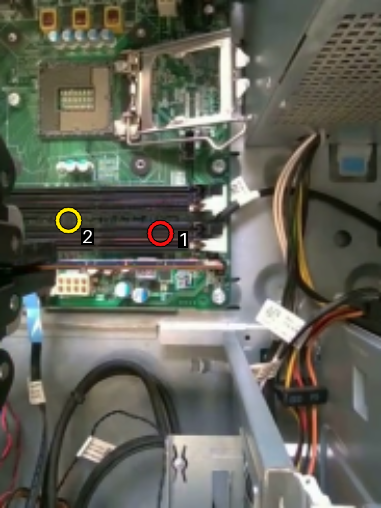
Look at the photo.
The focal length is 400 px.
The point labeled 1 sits 217 millimetres from the camera.
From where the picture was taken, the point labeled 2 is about 217 millimetres away.
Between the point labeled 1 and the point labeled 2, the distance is 52 millimetres.
